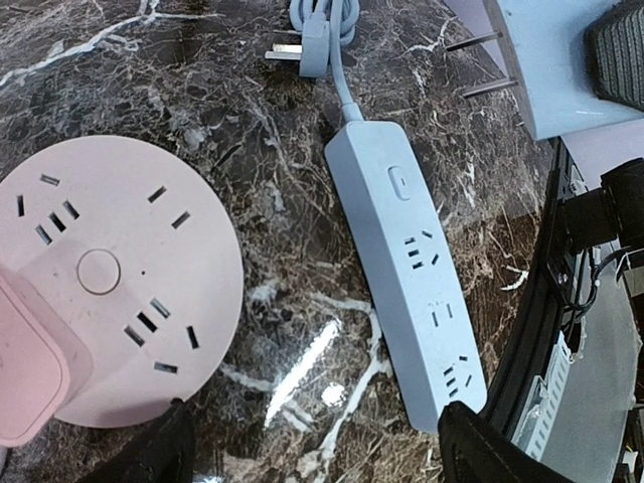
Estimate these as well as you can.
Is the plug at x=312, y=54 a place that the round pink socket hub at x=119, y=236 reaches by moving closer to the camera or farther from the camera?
farther
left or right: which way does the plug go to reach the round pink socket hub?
left
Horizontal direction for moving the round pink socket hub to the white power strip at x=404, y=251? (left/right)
right
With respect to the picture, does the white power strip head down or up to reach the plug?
up
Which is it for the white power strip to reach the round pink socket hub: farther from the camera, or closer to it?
closer
